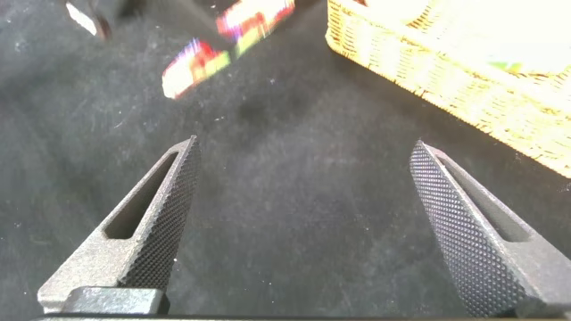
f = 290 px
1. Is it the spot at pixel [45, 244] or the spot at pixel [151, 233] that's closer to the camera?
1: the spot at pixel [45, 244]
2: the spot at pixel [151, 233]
2
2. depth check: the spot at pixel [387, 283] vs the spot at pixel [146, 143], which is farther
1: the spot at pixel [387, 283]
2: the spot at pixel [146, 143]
2
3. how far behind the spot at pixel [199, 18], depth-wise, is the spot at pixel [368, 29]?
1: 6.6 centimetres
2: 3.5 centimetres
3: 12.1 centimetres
1
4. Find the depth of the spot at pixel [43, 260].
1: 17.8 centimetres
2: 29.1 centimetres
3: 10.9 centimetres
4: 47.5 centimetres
2
